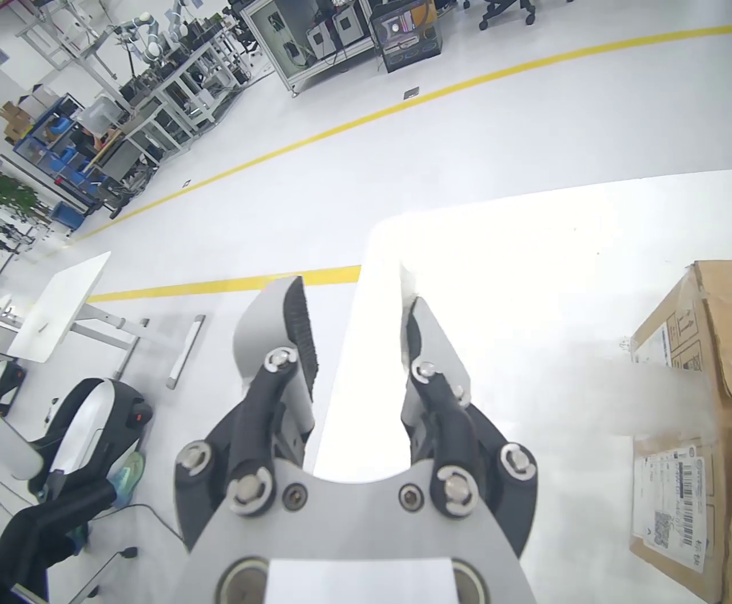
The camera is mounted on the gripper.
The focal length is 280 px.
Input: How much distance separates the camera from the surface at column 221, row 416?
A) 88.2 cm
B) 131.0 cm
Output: B) 131.0 cm
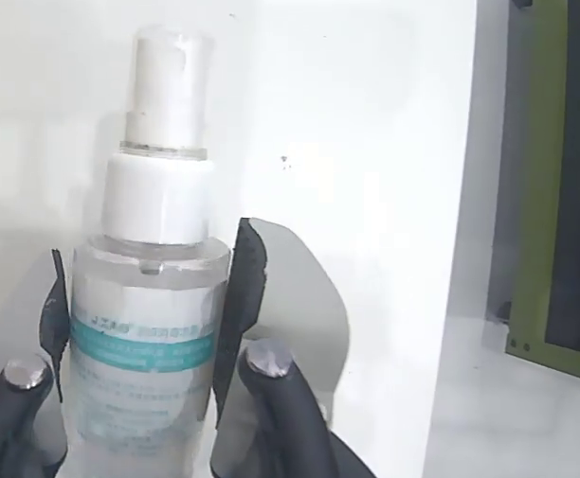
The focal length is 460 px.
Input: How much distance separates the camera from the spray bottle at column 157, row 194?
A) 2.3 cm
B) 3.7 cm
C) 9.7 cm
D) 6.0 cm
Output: C) 9.7 cm
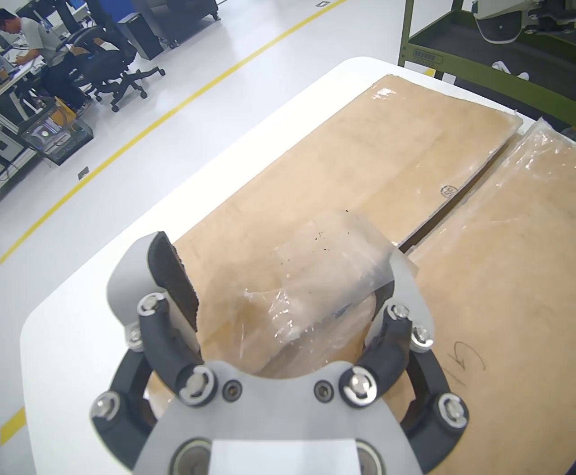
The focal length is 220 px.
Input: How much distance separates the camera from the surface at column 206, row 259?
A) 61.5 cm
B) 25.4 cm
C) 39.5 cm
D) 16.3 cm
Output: D) 16.3 cm
